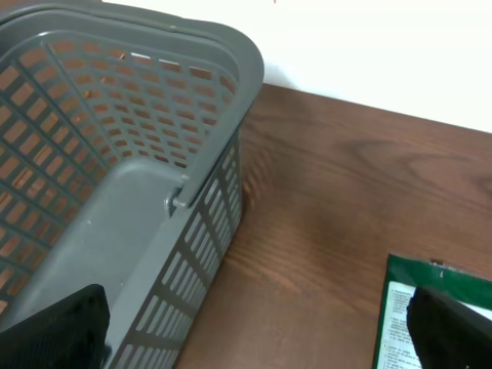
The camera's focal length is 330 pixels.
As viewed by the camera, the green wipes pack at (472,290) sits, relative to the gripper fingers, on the right.
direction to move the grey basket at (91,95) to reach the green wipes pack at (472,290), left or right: right
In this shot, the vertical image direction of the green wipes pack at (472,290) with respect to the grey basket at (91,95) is down.
